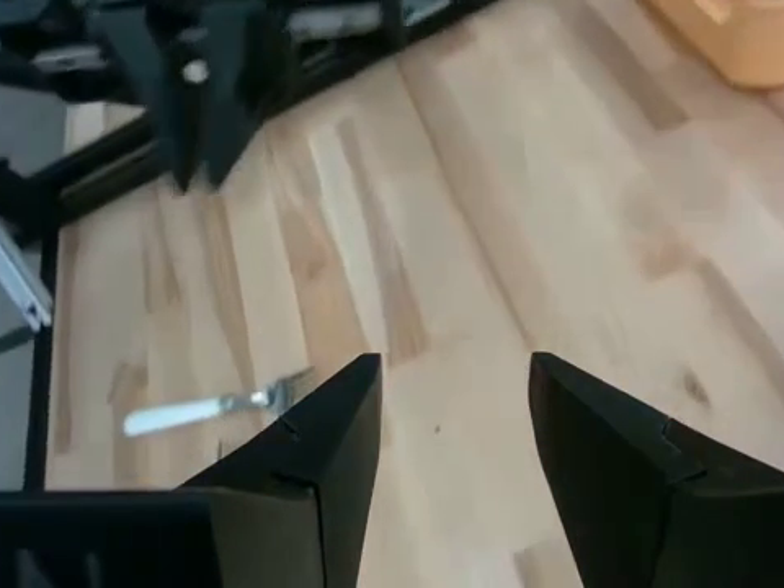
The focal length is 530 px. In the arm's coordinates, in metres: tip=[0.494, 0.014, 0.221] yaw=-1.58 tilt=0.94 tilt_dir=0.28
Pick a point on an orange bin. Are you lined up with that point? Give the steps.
Orange bin: at (766, 40)
Spot straight below the gripper: (578, 512)
Error right in the picture ≈ 0.152 m
Error up in the picture ≈ 0.247 m
Picture right, in the arm's axes = (cos(yaw), sin(yaw)) = (cos(-1.58), sin(-1.58)) = (-0.009, -1.000)
Picture up, in the arm's axes = (-sin(yaw), cos(yaw)) = (1.000, -0.009)
Move = error right * picture right + error up * picture up = 0.152 * (-0.009, -1.000) + 0.247 * (1.000, -0.009) = (0.246, -0.154) m
Target = tip + move = (0.494, 0.014) + (0.246, -0.154) = (0.740, -0.140) m
Length of the move = sqrt(0.246^2 + (-0.154)^2) = 0.290 m
Lined up (within 0.02 m)? 0.290 >= 0.02, so no
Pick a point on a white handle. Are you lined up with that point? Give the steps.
White handle: at (146, 422)
Spot straight below the gripper: (578, 512)
Error right in the picture ≈ -0.298 m
Error up in the picture ≈ 0.070 m
Picture right, in the arm's axes = (cos(yaw), sin(yaw)) = (cos(-1.58), sin(-1.58)) = (-0.009, -1.000)
Picture up, in the arm's axes = (-sin(yaw), cos(yaw)) = (1.000, -0.009)
Move = error right * picture right + error up * picture up = -0.298 * (-0.009, -1.000) + 0.070 * (1.000, -0.009) = (0.073, 0.297) m
Target = tip + move = (0.494, 0.014) + (0.073, 0.297) = (0.567, 0.311) m
Length of the move = sqrt(0.073^2 + 0.297^2) = 0.306 m
Lined up (within 0.02 m)? 0.306 >= 0.02, so no
